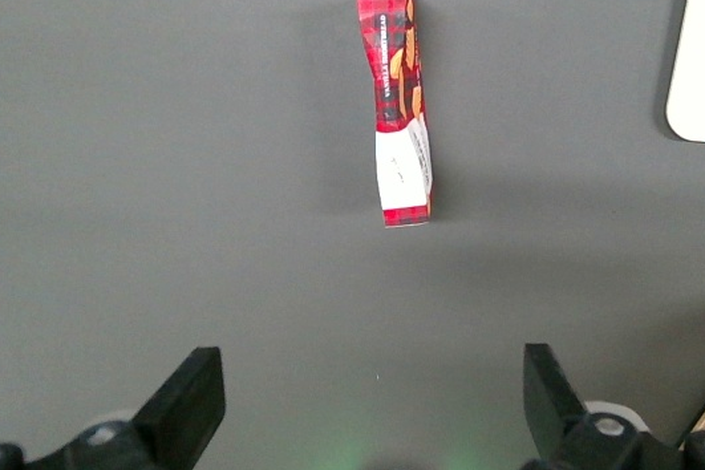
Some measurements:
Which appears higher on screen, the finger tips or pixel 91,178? pixel 91,178
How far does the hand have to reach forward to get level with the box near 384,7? about 29.2 centimetres
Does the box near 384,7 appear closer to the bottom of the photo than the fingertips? no
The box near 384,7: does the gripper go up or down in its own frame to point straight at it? up
